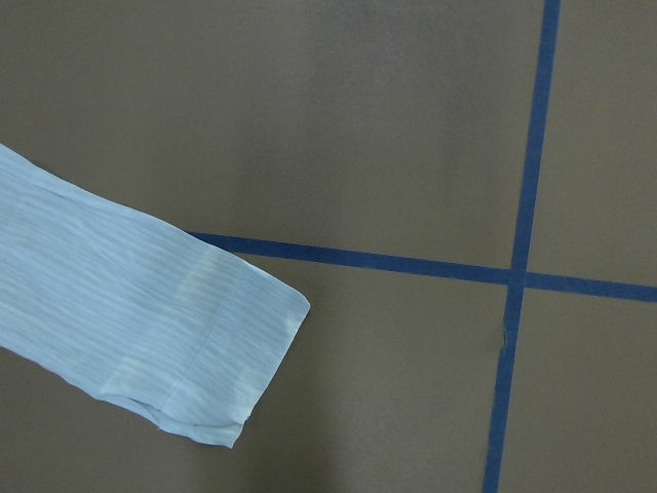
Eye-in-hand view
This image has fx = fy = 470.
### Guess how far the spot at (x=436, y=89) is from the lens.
11.8 in

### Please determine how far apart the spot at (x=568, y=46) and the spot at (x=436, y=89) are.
3.4 in

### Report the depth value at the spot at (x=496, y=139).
11.8 in

